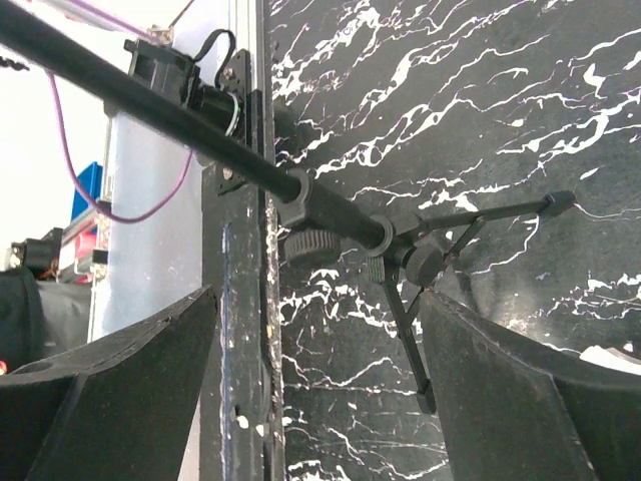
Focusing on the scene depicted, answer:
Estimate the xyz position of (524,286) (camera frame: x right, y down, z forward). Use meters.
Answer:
(0.132, 0.027, 0.254)

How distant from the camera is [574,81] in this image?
0.250 m

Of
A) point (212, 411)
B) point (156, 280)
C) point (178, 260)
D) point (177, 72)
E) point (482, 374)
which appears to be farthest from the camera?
point (156, 280)

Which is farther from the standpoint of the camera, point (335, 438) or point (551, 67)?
point (335, 438)

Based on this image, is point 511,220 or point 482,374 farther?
point 511,220

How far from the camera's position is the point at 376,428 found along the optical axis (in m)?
0.314

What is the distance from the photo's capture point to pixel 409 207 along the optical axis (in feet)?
1.060

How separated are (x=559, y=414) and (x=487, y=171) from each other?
248 millimetres

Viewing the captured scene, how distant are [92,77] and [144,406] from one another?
0.265ft

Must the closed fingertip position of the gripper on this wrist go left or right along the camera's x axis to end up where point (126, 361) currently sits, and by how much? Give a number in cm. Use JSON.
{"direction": "left", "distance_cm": 3.9}

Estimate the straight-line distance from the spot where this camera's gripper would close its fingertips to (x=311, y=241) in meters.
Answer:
0.021

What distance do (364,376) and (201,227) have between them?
330 millimetres

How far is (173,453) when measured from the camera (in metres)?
0.105

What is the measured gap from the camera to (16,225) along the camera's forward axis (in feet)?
5.395

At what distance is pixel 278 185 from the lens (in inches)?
5.57

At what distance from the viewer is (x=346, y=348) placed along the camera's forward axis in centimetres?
34.7

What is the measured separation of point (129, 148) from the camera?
2.675ft

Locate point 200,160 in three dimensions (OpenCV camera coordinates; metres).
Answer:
(-0.177, -0.123, 0.578)

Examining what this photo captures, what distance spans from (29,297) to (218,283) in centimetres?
68.0

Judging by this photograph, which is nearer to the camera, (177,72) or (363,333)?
(363,333)

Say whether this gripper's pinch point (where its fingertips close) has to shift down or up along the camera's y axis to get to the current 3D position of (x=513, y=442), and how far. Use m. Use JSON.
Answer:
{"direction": "down", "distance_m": 0.019}

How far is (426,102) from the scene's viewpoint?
32.5 cm

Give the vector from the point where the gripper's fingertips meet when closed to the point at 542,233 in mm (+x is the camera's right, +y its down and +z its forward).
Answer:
(144, -26, 101)

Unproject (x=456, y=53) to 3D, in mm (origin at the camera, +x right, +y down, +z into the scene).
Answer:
(109, -153, 313)

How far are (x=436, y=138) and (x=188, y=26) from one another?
0.591m

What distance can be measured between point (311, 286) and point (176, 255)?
0.294 meters

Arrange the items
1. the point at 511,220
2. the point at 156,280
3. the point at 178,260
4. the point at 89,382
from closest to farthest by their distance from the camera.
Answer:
the point at 89,382, the point at 511,220, the point at 178,260, the point at 156,280
